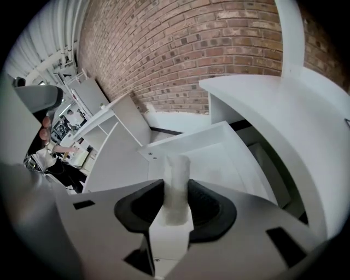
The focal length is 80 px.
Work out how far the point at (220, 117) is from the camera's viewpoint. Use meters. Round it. Somewhere near 0.23m.
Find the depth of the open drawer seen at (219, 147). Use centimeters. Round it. Close to 25cm.
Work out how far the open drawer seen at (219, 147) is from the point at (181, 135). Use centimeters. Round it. They're about 13cm apart.
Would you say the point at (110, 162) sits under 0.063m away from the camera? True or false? false
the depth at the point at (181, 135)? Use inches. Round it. 9in or so.
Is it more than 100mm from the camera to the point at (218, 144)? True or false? true
